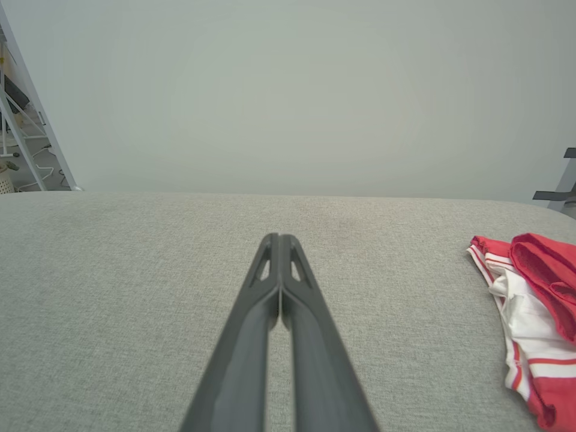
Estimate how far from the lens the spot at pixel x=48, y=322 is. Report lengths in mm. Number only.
256
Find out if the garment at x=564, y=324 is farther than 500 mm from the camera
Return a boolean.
false
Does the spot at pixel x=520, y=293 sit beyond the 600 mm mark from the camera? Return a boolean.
false
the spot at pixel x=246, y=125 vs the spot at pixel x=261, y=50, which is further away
spot at pixel x=246, y=125
